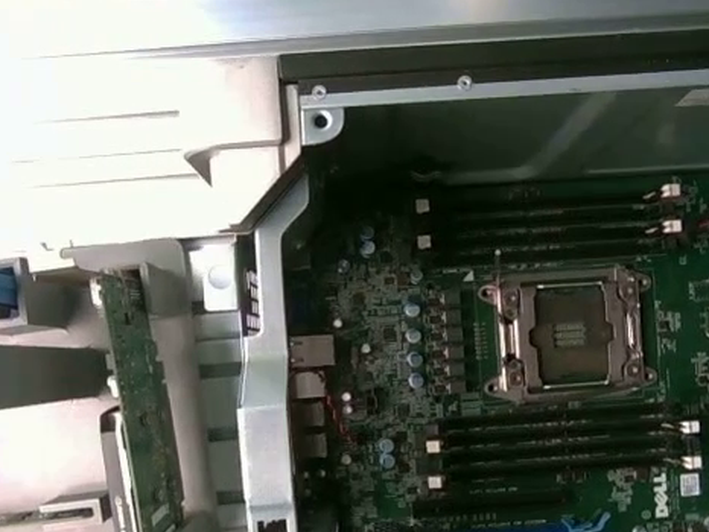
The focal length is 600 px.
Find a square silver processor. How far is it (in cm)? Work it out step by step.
Position in the image: (568, 326)
Edges: (498, 339), (640, 330)
Apparent size = √((640 - 498)² + (339 - 330)²) = 142 px
Real size ≈ 8.5 cm
Depth = focal length · real size / apparent size = 600 · 8.5 / 142 = 35.9 cm
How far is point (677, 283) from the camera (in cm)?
35.5
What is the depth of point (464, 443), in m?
0.352
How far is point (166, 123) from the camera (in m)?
0.369
